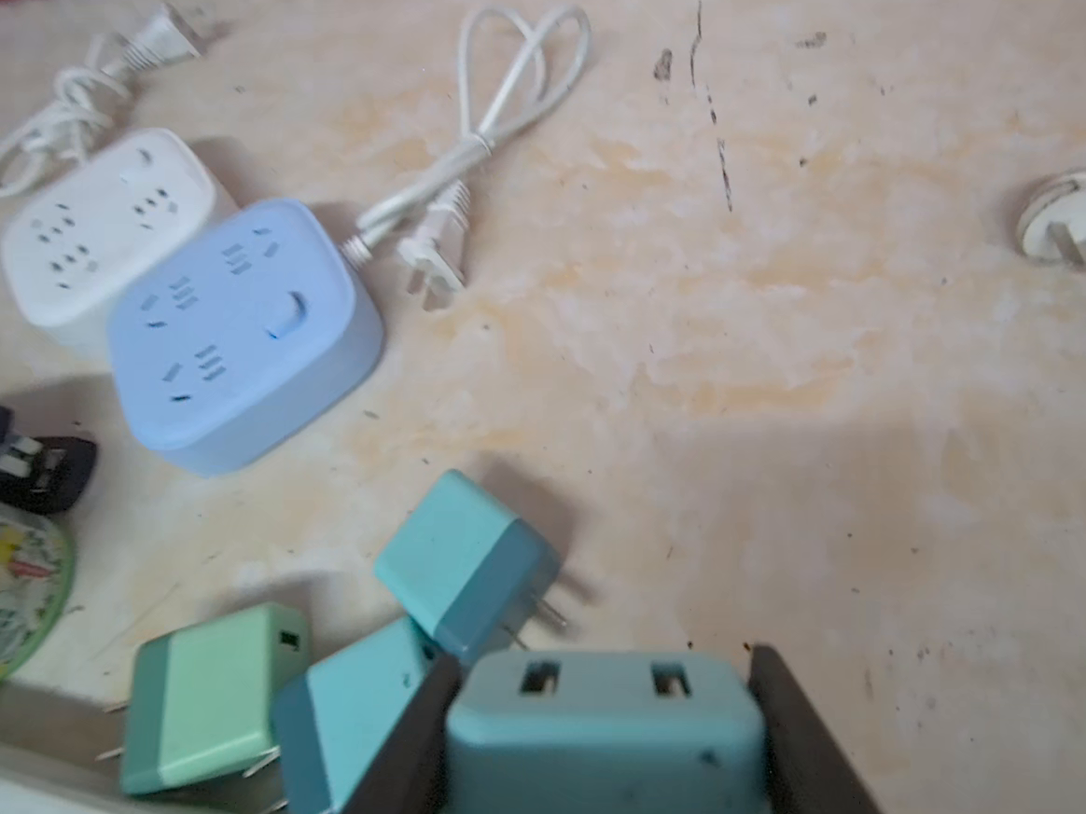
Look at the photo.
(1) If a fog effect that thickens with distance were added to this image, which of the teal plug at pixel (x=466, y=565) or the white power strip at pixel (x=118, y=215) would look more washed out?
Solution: the white power strip
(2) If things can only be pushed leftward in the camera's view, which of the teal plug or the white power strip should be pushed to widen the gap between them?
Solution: the white power strip
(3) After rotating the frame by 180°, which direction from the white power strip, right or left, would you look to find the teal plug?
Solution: left
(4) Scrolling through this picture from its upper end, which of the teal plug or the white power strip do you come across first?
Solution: the white power strip
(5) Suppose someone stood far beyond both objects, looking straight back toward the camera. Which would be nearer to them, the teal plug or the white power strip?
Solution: the white power strip
